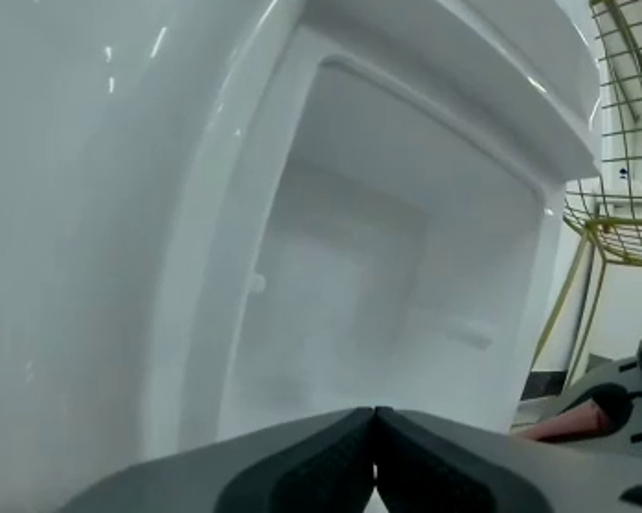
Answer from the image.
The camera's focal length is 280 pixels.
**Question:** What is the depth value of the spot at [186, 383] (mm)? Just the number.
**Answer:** 132

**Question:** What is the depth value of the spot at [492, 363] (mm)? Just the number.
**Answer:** 225

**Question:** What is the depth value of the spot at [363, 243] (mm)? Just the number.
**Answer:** 336

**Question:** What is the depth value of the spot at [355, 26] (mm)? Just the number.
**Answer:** 144

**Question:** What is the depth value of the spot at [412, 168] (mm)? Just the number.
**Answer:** 257

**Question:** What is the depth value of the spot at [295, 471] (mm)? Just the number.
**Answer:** 62

